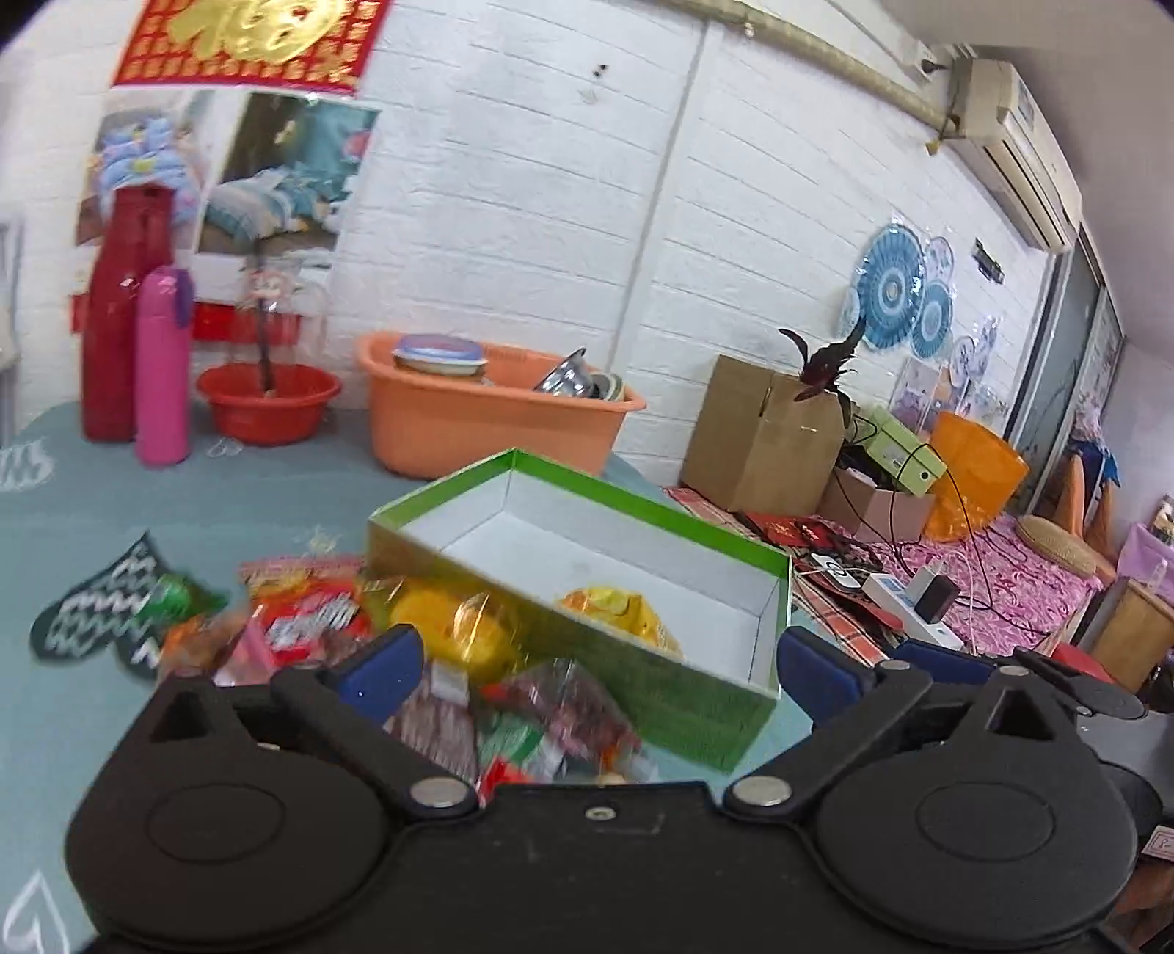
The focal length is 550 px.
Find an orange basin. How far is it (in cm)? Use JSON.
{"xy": [491, 414], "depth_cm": 54.4}
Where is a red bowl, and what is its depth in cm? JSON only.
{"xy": [268, 400], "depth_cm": 50.1}
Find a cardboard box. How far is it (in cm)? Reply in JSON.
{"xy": [763, 434], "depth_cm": 90.2}
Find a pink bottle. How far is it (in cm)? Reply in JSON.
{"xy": [163, 366], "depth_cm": 39.8}
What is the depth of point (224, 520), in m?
0.396
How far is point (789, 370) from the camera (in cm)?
107.2
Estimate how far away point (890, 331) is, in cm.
116.8
